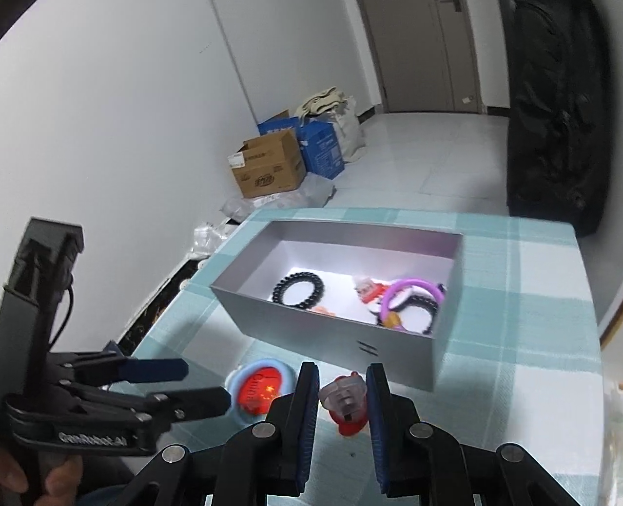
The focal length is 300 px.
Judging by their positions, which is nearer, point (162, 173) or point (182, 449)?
point (182, 449)

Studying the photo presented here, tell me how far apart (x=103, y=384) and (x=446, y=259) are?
0.273 meters

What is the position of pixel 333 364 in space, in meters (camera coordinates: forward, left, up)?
(0.214, -0.015, -0.083)

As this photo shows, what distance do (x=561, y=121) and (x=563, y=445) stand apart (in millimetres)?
373

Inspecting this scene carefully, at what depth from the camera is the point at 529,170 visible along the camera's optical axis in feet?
1.166

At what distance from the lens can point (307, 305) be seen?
0.267 meters

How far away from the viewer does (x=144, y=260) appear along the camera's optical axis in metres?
1.019

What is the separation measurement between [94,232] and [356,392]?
1.073 metres

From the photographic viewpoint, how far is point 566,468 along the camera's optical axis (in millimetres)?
91

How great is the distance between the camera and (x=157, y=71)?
2.947ft

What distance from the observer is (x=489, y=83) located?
172.2cm

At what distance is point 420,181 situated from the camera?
1.264 meters

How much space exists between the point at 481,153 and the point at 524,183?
48.41 inches

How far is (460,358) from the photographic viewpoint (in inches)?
7.20

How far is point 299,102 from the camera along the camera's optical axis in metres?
1.612

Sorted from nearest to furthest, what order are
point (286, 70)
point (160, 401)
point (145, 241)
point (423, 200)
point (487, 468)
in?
point (487, 468)
point (160, 401)
point (145, 241)
point (423, 200)
point (286, 70)

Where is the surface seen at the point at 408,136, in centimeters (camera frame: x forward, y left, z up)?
(178.2, -60.5, 77.8)

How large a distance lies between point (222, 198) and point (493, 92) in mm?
2060

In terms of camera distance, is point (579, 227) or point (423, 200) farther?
point (423, 200)

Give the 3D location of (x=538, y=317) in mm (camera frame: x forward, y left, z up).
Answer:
(181, -176, -45)

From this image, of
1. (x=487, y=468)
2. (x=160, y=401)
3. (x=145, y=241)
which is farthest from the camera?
(x=145, y=241)

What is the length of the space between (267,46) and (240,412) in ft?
5.484

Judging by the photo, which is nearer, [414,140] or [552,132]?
[552,132]
